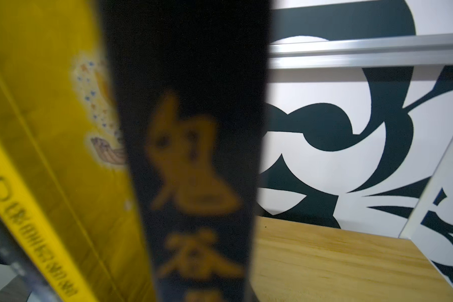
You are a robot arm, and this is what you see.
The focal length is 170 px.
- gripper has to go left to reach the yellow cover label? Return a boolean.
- true
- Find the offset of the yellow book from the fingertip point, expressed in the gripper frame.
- 2.0 inches left, 1.9 inches up and 0.6 inches back
